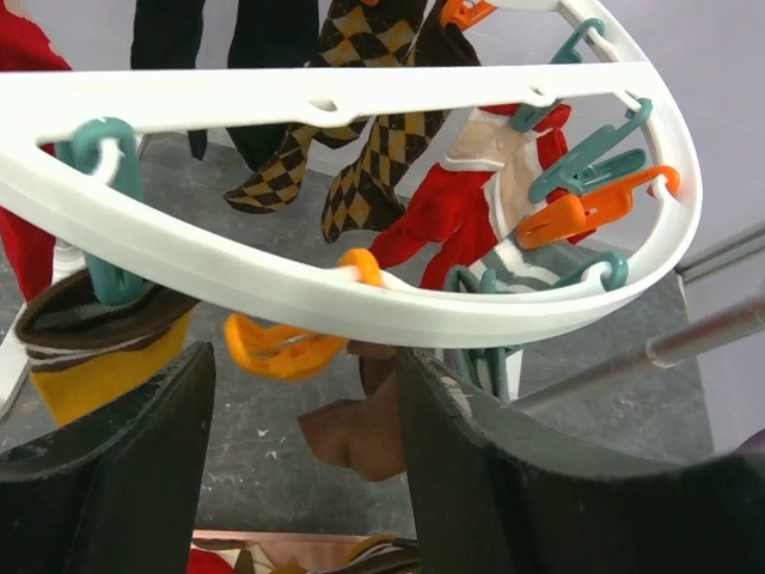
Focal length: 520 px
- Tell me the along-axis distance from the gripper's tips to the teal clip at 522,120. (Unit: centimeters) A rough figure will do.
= 19
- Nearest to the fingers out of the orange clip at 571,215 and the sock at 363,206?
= orange clip
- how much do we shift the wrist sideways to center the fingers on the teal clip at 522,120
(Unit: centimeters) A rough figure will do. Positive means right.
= +13
